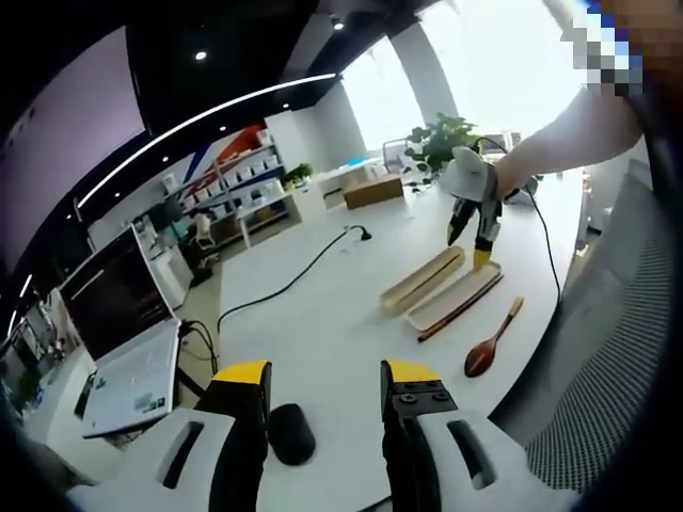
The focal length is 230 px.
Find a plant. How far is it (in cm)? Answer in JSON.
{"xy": [443, 139], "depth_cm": 90.2}
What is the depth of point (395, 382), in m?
0.089
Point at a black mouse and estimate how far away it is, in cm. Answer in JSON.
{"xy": [291, 432], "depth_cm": 23.2}
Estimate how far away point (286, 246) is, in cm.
96.7
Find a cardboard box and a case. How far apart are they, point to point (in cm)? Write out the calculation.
Cardboard box: pixel (372, 191), depth ≈ 108.3 cm
Case: pixel (453, 302), depth ≈ 37.2 cm
Gap across the image ≈ 41.9 cm
Depth gap = 108.3 − 37.2 = 71.1 cm
Distance = √(gap across the image² + depth gap²) = √(41.9² + 71.1²) = 82.5 cm
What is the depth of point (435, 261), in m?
0.473
